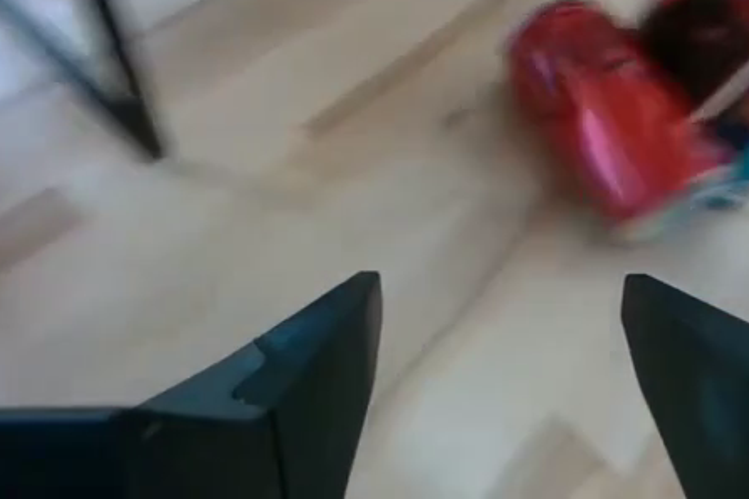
Relative to the end effector, the toppled red can at [600, 101] falls on the right.
The toppled red can at [600, 101] lies ahead of the gripper tips, along the gripper axis, by 6.4in.
Pointing the TCP at the toppled red can at [600, 101] means moving it in the image up.
